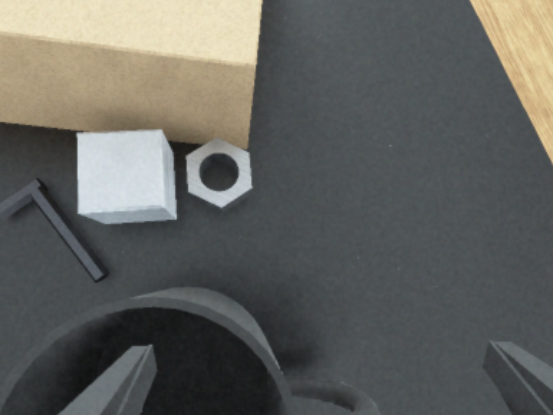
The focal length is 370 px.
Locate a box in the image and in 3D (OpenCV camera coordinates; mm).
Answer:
[45, 0], at (-76, -67, 122)

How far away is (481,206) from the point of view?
219 mm

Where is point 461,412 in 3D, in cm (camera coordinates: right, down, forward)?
(10.1, 11.3, 19.6)

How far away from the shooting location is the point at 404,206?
214 mm

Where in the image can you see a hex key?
[58,223]

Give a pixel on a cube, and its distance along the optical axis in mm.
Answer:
(125, 177), 162 mm

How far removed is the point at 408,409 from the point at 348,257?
0.286 feet

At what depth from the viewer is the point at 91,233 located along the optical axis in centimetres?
19.1

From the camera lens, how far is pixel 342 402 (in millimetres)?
152

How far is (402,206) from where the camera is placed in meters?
0.213

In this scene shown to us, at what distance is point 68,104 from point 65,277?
0.284 feet

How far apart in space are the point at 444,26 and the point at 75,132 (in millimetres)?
230

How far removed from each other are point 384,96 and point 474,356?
0.158 m

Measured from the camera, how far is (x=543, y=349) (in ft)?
0.681

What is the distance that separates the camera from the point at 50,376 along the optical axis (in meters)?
0.124

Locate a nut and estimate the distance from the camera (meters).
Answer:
(214, 157), 0.195 meters

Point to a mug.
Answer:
[186, 414]

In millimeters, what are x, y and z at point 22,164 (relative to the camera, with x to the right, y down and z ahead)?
(-135, -22, 193)

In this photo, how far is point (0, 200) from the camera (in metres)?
0.188
